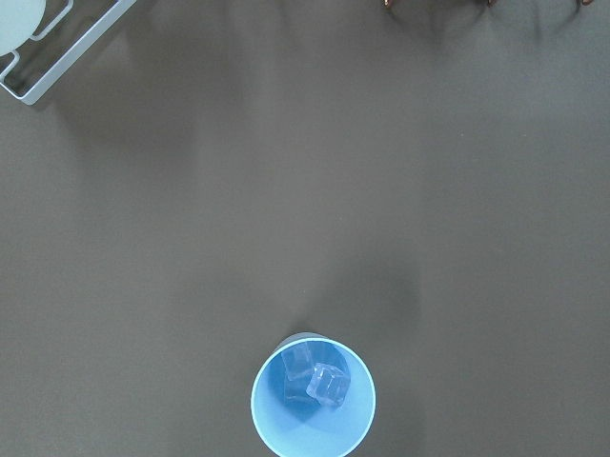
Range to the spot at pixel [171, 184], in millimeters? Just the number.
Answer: 353
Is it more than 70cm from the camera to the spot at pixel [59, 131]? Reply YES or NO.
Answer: NO
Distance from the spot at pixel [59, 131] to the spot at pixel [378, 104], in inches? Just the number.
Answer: 10.1
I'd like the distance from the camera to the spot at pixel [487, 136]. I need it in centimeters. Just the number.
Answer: 37.2
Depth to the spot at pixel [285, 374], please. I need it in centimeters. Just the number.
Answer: 34.0
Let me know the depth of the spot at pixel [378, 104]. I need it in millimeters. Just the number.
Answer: 368
